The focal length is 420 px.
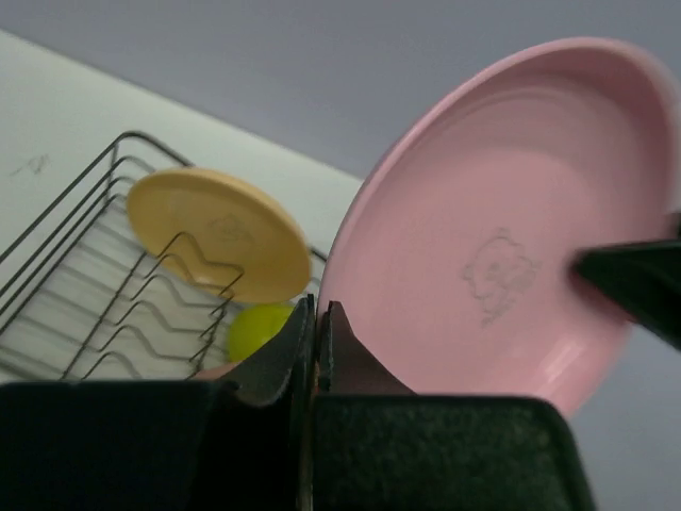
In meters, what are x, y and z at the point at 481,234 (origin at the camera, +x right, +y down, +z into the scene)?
(0.063, -0.010, 0.183)

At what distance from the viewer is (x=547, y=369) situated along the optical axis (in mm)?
226

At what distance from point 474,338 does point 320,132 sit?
1.900ft

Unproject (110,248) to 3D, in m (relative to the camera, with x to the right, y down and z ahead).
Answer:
(-0.256, -0.011, 0.463)

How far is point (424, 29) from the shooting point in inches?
22.08

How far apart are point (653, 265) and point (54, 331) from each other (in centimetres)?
47.7

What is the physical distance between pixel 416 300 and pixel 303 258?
24.4cm

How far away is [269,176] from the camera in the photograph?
26.59 inches

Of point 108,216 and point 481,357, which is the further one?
point 108,216

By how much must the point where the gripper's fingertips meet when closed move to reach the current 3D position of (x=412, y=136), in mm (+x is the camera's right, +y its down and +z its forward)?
(30, -58, -12)

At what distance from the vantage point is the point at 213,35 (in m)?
0.531

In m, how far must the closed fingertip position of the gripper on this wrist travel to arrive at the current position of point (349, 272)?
0.016

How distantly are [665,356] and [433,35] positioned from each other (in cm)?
65.9

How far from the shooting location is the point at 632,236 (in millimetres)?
214

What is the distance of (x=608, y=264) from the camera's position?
20.6 cm

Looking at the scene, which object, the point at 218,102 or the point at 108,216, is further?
the point at 218,102

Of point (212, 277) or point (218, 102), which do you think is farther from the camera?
point (218, 102)

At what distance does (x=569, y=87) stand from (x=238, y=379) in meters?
0.163

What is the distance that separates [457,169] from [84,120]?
0.514 m

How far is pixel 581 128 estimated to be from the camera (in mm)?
177

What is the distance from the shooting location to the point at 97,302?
43.2cm

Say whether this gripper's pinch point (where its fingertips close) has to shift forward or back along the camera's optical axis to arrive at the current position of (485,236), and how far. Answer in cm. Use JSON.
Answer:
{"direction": "forward", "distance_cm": 3.5}

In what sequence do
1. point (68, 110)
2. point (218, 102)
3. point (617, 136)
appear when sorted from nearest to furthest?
point (617, 136) → point (68, 110) → point (218, 102)

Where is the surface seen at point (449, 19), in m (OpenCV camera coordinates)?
(0.148, -0.319, 0.553)

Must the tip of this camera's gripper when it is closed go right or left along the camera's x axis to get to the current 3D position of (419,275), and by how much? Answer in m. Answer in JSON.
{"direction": "right", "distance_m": 0.040}

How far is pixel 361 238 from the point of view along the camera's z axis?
0.151 m

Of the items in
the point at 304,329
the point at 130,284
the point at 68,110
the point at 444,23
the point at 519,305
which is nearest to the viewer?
the point at 304,329
